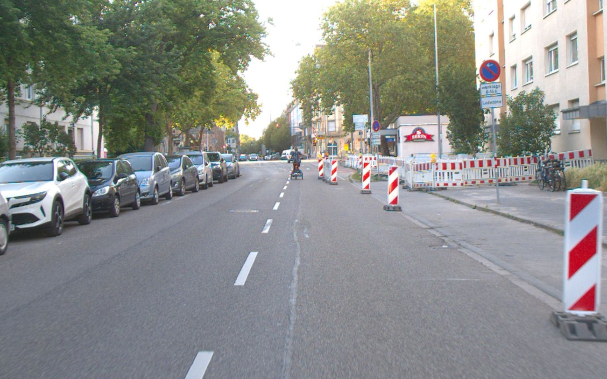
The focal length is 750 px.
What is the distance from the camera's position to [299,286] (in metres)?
8.75

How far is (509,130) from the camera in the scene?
3308cm

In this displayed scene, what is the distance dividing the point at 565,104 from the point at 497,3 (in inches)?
647

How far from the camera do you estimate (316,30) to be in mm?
75459

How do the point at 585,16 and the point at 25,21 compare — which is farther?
the point at 585,16

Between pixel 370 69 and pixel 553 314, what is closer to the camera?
pixel 553 314

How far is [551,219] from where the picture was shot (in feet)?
50.0

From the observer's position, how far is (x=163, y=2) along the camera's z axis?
42.2 m

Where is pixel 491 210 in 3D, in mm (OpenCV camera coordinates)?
(4672, 505, 18712)

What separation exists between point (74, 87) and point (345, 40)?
48900 mm

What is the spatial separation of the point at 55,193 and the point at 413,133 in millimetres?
55027

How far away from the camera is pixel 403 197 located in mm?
25605

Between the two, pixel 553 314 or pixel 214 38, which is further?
pixel 214 38

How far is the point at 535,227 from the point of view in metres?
14.7

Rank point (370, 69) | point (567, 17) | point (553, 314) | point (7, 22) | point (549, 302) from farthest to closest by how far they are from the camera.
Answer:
point (370, 69) > point (567, 17) > point (7, 22) > point (549, 302) > point (553, 314)

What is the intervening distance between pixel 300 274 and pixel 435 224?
723 centimetres

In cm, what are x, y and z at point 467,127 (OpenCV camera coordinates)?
(930, -338, 4249)

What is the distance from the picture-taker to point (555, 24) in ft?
115

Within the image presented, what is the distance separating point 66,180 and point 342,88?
61426 millimetres

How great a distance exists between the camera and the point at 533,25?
3886 centimetres

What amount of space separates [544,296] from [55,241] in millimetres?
9185

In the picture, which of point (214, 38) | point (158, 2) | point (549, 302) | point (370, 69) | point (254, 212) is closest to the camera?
point (549, 302)

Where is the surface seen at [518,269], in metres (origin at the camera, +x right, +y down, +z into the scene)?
(2.80, 0.99, 9.84)
